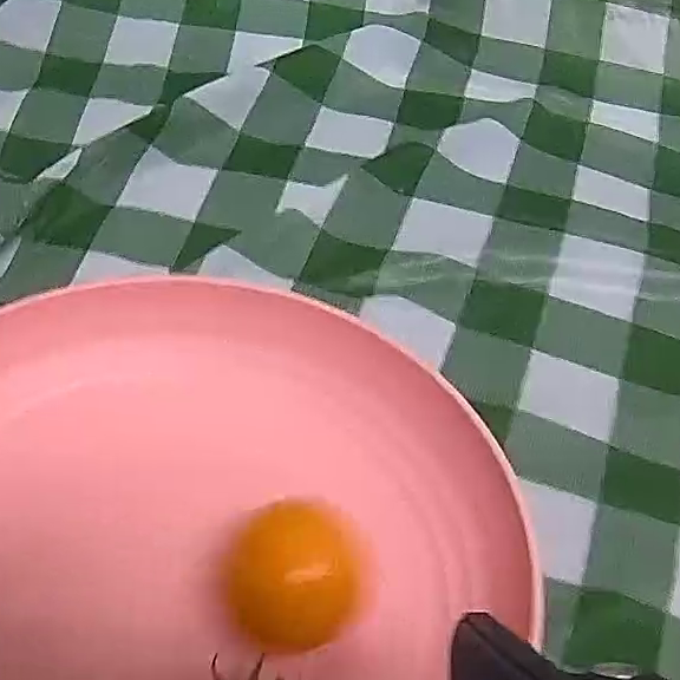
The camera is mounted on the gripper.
To get to the orange @ <296, 574>, what vertical direction in the photo does the bare pink plate @ <125, 419> need to move in?
Options: up | down
down

Is the 0.02 meters opening of the gripper too small for the orange @ <296, 574>?
Options: No | Yes
Yes

To bring the orange @ <296, 574> to the bare pink plate @ <125, 419>, is the motion to the right or to the left in the image?
Options: right | left
left

